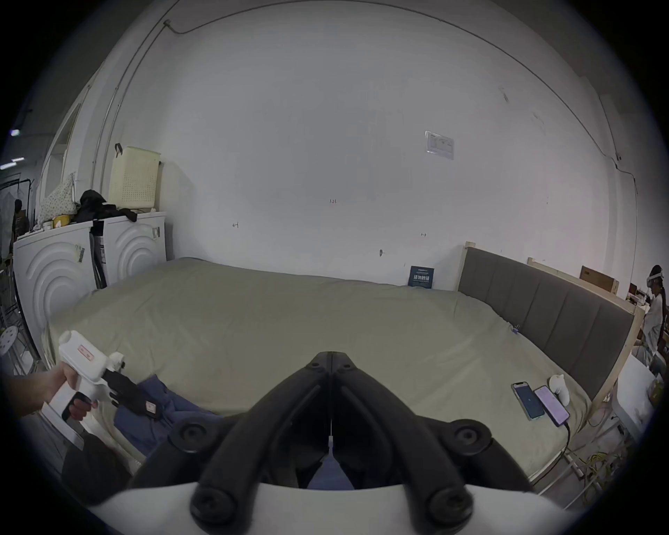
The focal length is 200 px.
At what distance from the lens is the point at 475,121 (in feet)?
3.125

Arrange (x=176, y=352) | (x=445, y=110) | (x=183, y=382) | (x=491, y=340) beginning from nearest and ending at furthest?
(x=183, y=382) < (x=176, y=352) < (x=491, y=340) < (x=445, y=110)

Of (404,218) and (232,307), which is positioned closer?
(232,307)

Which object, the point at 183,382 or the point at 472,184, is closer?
the point at 183,382

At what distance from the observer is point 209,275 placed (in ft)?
3.063

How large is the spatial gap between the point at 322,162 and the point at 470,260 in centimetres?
110.5

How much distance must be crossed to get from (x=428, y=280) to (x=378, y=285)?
0.396 metres

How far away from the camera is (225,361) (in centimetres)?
40.8

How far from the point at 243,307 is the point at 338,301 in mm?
395

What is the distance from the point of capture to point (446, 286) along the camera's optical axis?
1.256 meters

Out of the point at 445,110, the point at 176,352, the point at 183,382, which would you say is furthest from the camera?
the point at 445,110

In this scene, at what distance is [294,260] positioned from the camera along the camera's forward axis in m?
1.242

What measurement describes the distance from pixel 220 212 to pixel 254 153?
46.4 centimetres

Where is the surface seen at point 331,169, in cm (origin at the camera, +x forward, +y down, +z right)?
(110.7, -59.5, -1.9)

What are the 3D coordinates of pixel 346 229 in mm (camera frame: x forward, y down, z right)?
(1191, -235, 72)

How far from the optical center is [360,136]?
1.048 metres

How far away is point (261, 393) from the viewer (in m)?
0.344

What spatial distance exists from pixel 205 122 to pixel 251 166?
62.1 cm

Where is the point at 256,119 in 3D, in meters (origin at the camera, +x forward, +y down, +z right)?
(1.020, -0.995, -0.527)

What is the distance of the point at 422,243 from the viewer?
119.7cm

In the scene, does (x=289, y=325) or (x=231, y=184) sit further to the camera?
(x=231, y=184)

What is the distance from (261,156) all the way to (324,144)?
41.3 centimetres

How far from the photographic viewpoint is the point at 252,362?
42.7 centimetres
